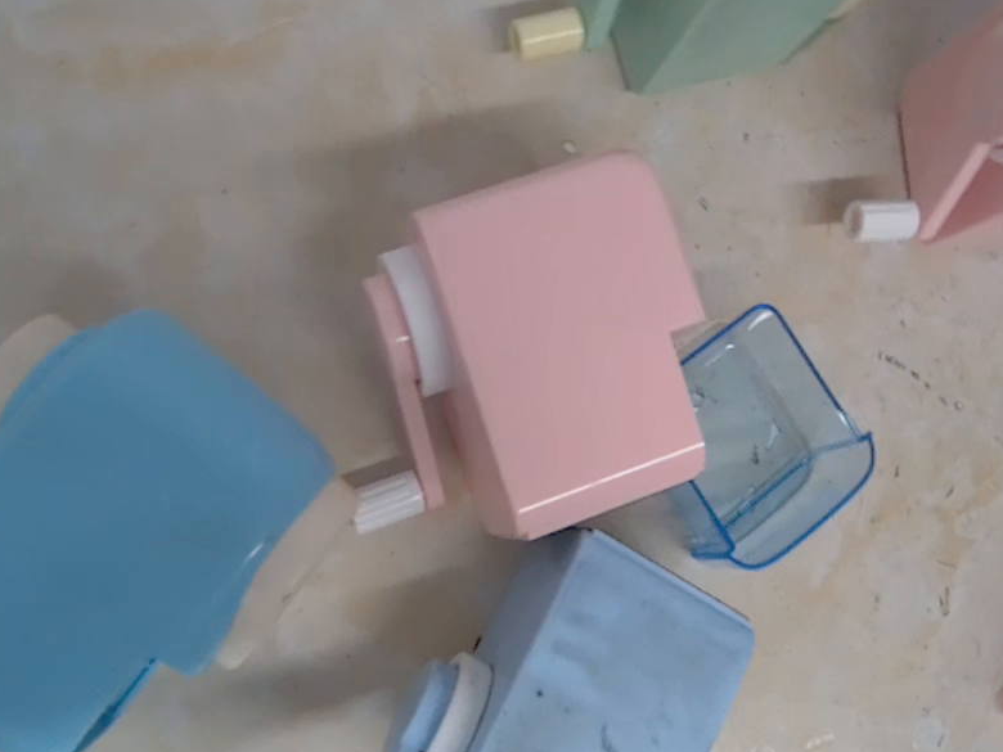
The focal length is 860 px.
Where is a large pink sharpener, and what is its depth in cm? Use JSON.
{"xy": [538, 293], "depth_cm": 19.2}
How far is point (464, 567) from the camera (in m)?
0.237
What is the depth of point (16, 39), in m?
0.219
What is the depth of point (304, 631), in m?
0.226
